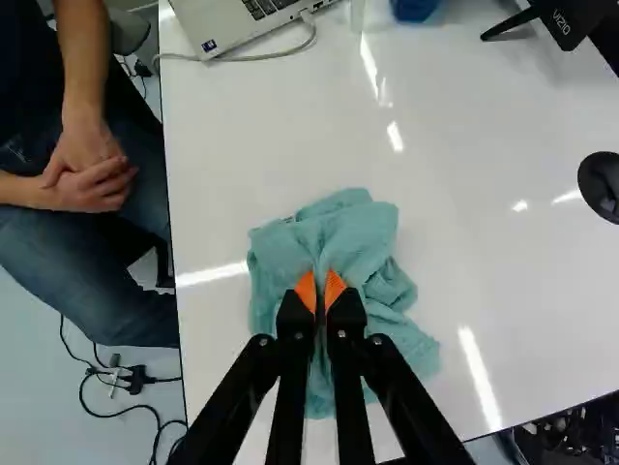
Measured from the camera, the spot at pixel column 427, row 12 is 30.7 centimetres away.
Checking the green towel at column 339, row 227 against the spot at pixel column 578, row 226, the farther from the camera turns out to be the spot at pixel column 578, row 226.
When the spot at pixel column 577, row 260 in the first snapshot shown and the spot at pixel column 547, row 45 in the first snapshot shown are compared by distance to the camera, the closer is the spot at pixel column 577, row 260 in the first snapshot shown.
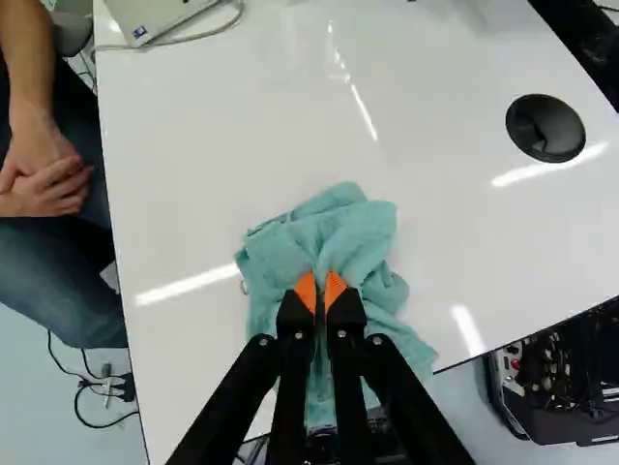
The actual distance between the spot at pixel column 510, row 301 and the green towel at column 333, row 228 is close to 18.4 centimetres.
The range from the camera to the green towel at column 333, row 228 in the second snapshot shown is 20.8 centimetres.
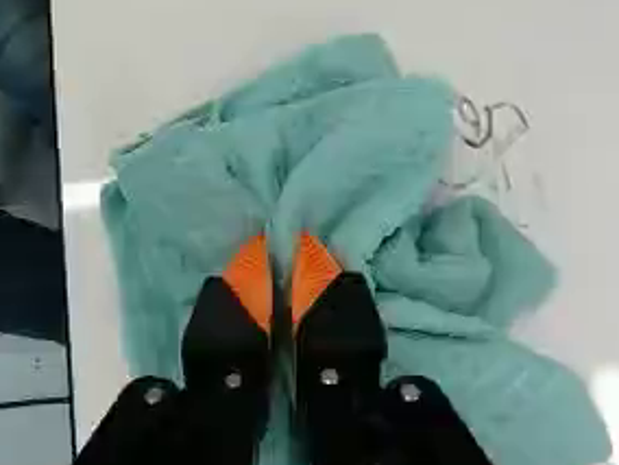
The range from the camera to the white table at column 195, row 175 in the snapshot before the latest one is 26.8 centimetres.
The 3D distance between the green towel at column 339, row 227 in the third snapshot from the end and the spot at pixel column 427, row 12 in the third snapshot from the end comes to 34.7 centimetres.
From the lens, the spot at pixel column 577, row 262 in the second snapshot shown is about 22.1 centimetres away.
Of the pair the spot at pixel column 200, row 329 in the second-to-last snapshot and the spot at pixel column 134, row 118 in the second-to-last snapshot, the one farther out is the spot at pixel column 134, row 118 in the second-to-last snapshot.
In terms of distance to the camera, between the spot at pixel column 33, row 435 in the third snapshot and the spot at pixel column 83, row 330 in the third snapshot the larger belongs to the spot at pixel column 33, row 435 in the third snapshot.
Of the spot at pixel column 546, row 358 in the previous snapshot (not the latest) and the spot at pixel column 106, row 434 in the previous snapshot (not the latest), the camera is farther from the spot at pixel column 106, row 434 in the previous snapshot (not the latest).
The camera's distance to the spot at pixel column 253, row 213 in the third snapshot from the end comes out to 26.5 centimetres.
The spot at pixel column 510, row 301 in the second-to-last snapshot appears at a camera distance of 21.8 centimetres.
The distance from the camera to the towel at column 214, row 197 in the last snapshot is 21.2 centimetres.
